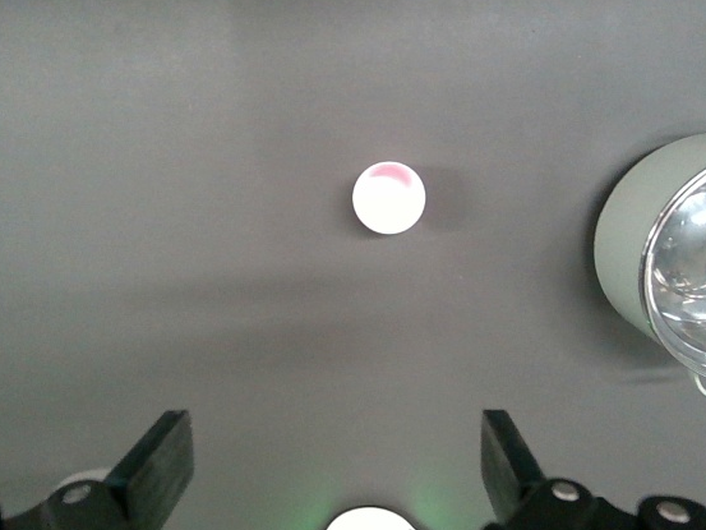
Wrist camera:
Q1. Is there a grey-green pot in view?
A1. Yes.

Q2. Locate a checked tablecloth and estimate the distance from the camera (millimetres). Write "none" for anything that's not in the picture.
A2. none

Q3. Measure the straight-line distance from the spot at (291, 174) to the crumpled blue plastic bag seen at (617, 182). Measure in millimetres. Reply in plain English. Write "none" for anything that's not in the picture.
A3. none

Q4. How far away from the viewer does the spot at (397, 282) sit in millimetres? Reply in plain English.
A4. That's 633 mm.

